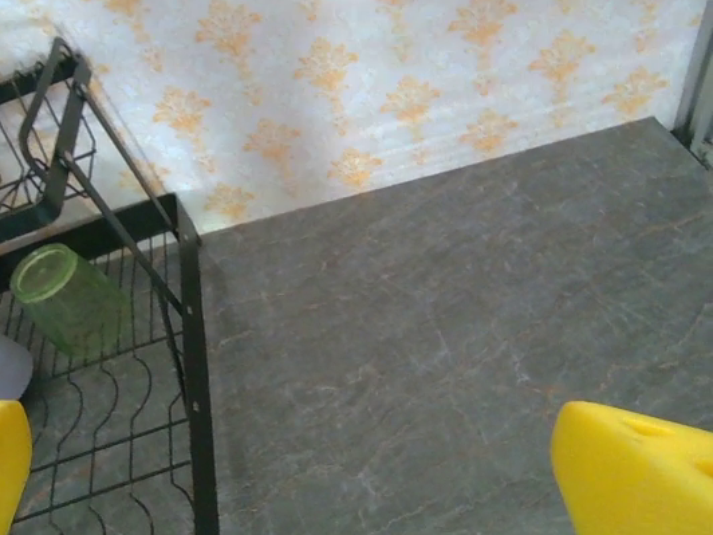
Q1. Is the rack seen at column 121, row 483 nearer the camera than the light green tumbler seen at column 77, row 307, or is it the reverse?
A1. The rack

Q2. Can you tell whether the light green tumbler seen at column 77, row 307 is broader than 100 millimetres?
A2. No

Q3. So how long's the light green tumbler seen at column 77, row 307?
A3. Around 118 millimetres

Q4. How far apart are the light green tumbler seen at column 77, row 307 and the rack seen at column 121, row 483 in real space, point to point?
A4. Around 159 millimetres

